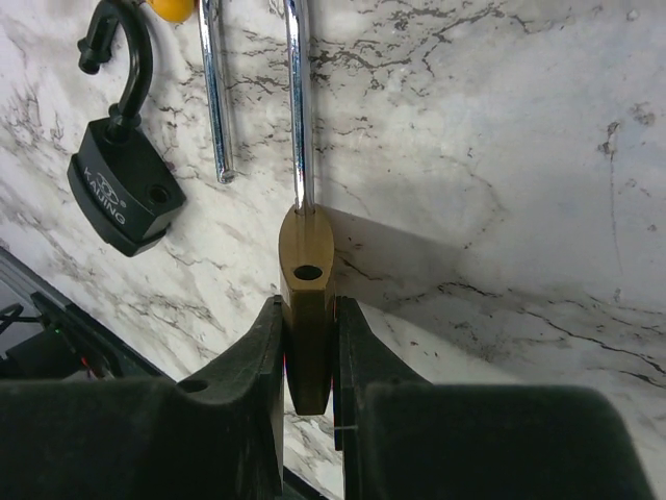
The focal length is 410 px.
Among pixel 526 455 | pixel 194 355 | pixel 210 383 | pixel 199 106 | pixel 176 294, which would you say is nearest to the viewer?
pixel 526 455

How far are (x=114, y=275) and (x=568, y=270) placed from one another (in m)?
0.314

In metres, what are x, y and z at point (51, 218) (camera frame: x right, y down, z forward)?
(-0.246, -0.030, 0.348)

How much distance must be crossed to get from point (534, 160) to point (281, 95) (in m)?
0.082

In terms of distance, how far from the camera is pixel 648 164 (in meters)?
0.085

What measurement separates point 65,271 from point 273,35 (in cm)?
38.1

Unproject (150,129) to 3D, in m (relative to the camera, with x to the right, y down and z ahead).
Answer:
(-0.088, -0.058, 0.192)

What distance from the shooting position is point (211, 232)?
201 millimetres

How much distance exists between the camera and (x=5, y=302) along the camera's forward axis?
68.8 cm

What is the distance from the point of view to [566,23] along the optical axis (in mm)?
82

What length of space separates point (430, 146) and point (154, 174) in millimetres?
137

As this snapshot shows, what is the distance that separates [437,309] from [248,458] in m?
0.091

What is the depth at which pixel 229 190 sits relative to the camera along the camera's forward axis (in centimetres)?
17.6

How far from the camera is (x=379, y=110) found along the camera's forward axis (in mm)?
117

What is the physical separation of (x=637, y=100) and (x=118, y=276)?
32.8 cm

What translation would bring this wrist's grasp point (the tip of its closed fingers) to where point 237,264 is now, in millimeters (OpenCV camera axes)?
(-42, -14, 50)

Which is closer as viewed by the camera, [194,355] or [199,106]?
[199,106]

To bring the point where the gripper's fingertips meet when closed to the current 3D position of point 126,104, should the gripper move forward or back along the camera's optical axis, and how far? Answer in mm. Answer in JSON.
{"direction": "forward", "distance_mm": 19}

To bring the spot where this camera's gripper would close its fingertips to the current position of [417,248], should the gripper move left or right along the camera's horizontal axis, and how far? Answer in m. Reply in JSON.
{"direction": "right", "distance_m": 0.032}

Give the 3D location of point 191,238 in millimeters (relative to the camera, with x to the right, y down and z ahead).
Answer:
(-76, -8, 214)

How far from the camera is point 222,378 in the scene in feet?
0.254

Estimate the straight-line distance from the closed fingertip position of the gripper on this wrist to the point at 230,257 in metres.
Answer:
0.071

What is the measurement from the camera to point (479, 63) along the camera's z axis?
0.313 ft

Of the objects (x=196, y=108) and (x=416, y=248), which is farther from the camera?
(x=196, y=108)

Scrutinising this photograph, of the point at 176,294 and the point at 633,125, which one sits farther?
the point at 176,294

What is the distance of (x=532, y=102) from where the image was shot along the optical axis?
0.093 m

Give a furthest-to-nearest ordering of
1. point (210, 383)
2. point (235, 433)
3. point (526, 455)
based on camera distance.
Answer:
point (210, 383) > point (235, 433) > point (526, 455)
